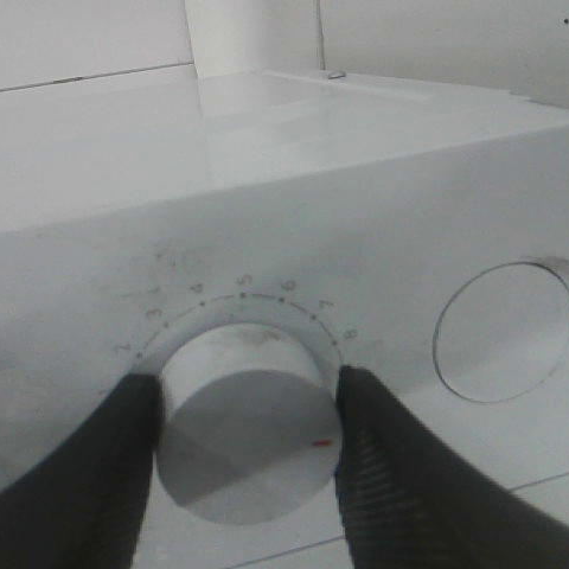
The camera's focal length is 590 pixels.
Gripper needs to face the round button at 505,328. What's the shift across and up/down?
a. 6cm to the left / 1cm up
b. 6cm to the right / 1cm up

b. 6cm to the right / 1cm up

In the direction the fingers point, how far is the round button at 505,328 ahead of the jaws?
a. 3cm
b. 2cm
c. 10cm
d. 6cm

b. 2cm

